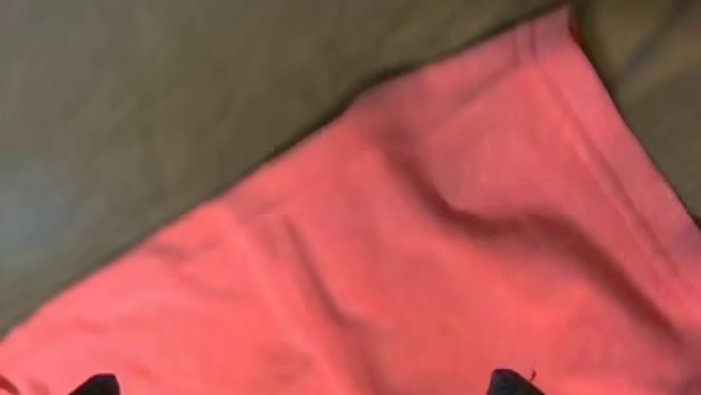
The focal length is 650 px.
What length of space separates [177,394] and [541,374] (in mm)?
168

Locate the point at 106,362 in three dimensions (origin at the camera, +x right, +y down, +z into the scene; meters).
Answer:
(-0.126, 0.085, 0.323)

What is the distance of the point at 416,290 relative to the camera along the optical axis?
0.25 meters

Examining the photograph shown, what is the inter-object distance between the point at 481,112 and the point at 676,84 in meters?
0.06

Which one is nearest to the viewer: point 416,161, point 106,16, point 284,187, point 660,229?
point 660,229

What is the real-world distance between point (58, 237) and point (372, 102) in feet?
0.64

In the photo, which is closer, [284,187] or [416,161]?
[416,161]

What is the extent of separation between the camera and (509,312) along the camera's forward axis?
0.772 feet

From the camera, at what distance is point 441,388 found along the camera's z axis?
24.7 centimetres

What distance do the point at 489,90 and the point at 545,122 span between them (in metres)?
0.02

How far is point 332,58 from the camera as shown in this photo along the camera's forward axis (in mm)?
263

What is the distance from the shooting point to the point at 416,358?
0.822ft

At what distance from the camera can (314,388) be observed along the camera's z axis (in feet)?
0.89

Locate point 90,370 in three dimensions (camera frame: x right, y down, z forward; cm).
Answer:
(-13.7, 9.1, 32.9)

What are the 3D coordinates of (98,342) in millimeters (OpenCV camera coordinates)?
(-131, 75, 325)

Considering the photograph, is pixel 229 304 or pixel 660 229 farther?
pixel 229 304

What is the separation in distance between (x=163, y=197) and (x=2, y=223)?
0.12 m

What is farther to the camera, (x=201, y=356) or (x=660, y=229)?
(x=201, y=356)

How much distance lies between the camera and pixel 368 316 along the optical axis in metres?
0.26

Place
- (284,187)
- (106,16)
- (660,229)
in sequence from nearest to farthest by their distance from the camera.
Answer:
(660,229) < (284,187) < (106,16)

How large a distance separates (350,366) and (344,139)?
92mm

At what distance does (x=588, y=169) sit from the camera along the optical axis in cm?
22.3

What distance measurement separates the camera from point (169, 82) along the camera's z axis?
11.85 inches
